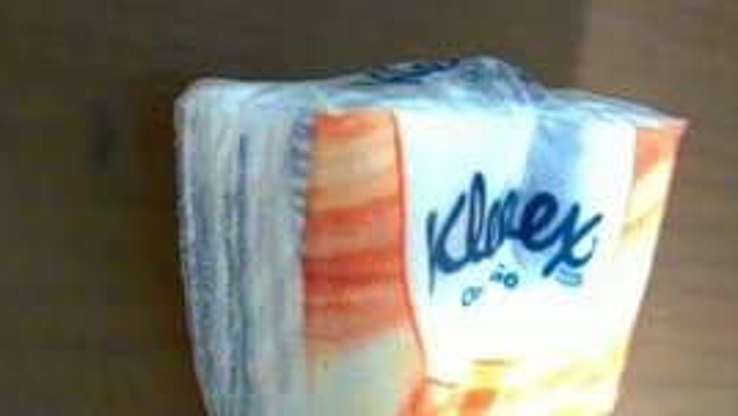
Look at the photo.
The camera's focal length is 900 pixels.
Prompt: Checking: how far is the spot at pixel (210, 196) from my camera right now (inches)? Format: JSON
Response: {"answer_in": 3.1}

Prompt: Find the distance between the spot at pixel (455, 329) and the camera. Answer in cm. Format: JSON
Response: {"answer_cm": 8.4}

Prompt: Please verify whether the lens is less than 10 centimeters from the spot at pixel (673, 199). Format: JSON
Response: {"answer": false}

